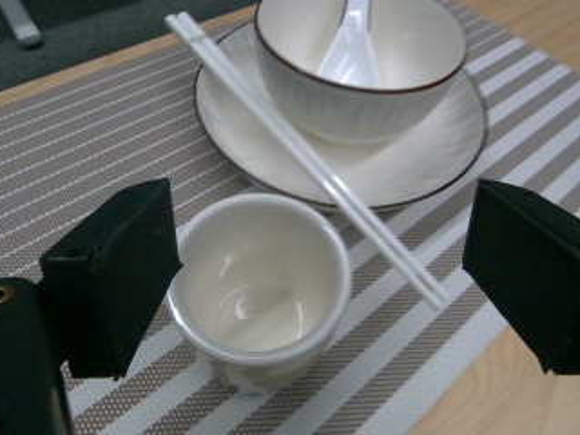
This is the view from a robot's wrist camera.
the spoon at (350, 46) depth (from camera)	24 centimeters
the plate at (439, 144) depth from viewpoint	25 centimeters
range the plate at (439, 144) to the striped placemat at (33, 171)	25 centimeters
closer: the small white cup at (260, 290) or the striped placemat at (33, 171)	the small white cup
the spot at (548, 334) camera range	8 centimeters
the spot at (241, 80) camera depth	24 centimeters
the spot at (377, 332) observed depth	20 centimeters
